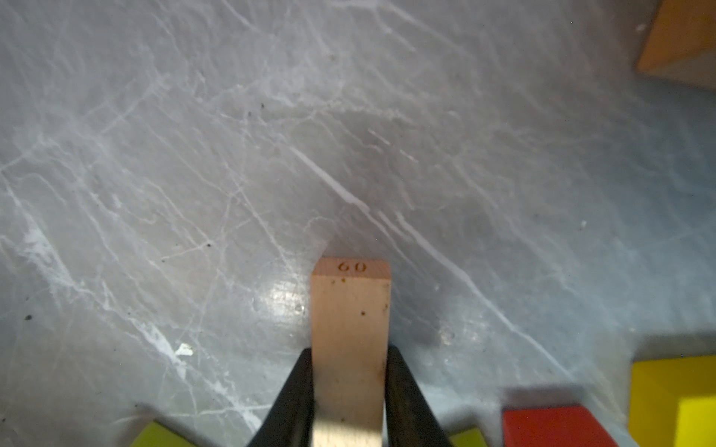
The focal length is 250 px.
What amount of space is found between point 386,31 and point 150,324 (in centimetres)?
13.5

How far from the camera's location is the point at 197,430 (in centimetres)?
11.4

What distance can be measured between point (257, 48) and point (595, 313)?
0.455 ft

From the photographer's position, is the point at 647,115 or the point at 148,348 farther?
the point at 148,348

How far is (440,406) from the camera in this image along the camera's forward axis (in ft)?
0.325

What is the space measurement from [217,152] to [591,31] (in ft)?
0.385

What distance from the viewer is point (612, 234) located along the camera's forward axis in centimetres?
8.0

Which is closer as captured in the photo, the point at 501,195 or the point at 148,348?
the point at 501,195

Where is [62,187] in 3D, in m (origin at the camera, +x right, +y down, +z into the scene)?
(-0.109, -0.010, 0.095)

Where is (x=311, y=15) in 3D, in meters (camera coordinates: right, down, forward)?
(-0.012, -0.057, 0.075)

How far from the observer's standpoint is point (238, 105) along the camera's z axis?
0.083 m

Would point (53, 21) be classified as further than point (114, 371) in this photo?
No

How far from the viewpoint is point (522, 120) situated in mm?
76

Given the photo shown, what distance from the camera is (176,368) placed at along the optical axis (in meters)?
0.107

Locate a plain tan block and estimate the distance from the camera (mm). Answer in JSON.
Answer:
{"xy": [350, 310], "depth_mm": 78}

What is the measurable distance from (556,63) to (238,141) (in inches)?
3.92

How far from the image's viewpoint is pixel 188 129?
0.086 m

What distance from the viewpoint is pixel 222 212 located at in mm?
91
